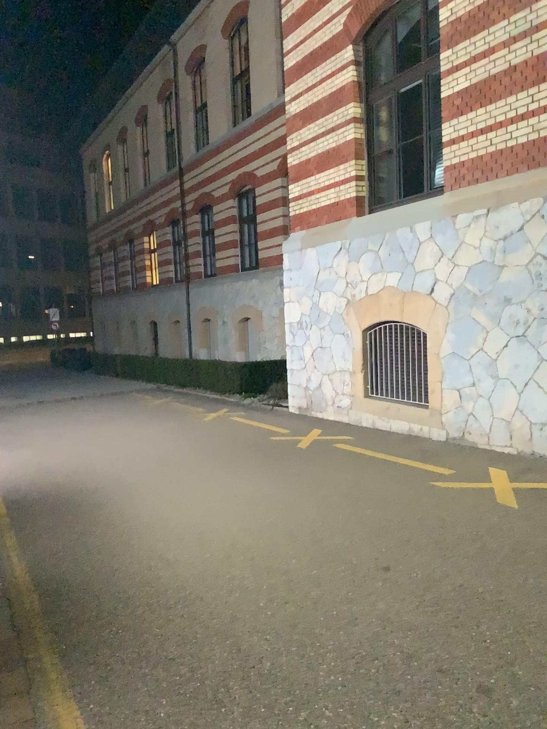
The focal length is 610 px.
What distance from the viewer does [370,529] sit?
14.7 ft

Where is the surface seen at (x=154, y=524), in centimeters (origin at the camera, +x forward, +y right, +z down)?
(493, -96, 136)

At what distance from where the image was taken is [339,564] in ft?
12.9

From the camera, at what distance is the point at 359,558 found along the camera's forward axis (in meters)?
4.01

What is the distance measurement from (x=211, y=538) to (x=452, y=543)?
175 cm

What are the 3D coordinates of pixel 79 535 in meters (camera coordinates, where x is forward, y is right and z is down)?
(4.72, -1.50, 1.40)

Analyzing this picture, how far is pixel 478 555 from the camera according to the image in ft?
12.7

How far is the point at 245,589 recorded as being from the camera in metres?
3.67

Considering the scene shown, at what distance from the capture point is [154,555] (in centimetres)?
429

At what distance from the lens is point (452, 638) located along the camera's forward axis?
2.95 meters

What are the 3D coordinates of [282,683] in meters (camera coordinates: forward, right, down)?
(2.70, 0.04, 1.46)

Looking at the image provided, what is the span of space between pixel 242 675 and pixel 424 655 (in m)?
0.85

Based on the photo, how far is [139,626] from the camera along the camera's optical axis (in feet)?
10.9

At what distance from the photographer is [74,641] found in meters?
3.22
